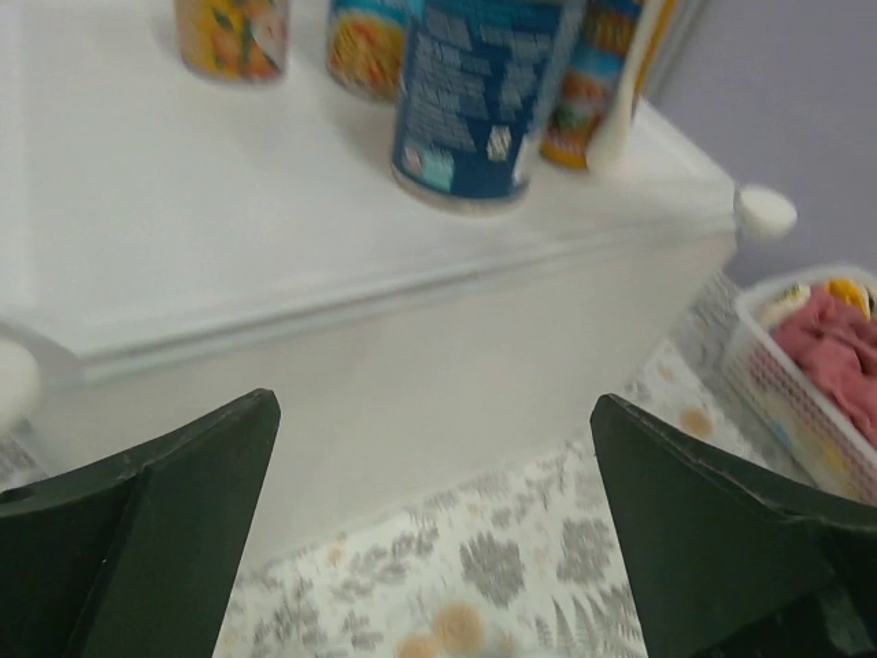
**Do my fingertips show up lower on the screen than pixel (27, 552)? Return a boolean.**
False

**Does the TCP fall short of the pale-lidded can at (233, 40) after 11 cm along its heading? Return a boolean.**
True

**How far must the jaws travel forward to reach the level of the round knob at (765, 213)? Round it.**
Approximately 18 cm

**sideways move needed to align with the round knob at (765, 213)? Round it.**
20 cm to the right

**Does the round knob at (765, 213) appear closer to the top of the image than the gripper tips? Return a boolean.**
True

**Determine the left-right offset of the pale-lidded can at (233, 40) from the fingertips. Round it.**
12 cm to the left

